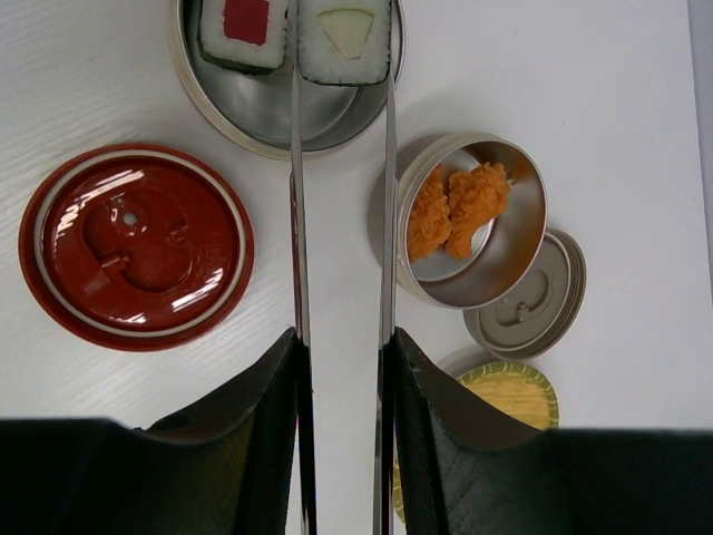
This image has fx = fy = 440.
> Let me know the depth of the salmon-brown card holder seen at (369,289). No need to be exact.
I don't see any salmon-brown card holder in this image.
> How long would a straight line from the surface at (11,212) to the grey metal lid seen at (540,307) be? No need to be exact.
0.38m
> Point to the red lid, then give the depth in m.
(136,245), 0.25m
